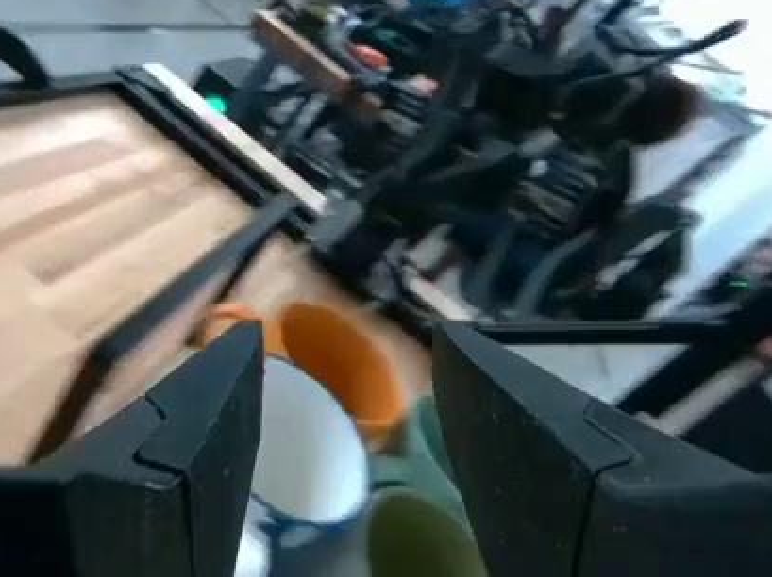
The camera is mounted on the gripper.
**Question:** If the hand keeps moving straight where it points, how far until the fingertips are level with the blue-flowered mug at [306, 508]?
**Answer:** About 87mm.

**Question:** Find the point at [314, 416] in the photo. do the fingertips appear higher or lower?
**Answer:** Higher.

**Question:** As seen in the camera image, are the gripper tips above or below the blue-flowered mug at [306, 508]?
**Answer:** Above.

